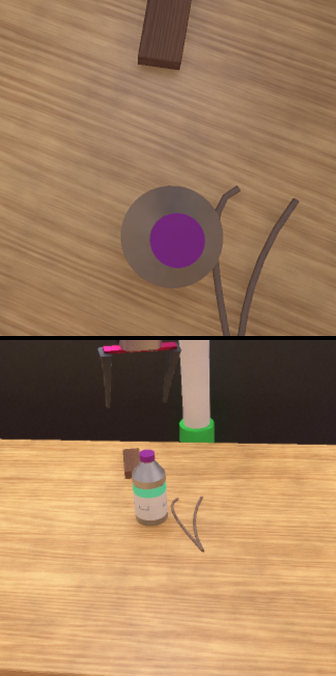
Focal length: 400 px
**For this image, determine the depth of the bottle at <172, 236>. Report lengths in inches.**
8.6

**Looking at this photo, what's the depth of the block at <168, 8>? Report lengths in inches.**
14.9

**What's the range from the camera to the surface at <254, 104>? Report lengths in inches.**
15.4

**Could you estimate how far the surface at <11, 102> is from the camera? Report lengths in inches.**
14.9

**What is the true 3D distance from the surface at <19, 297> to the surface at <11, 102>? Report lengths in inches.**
7.4

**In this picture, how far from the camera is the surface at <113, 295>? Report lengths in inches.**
14.2

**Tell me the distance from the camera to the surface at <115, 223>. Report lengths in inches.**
14.6

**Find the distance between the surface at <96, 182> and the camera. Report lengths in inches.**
14.7

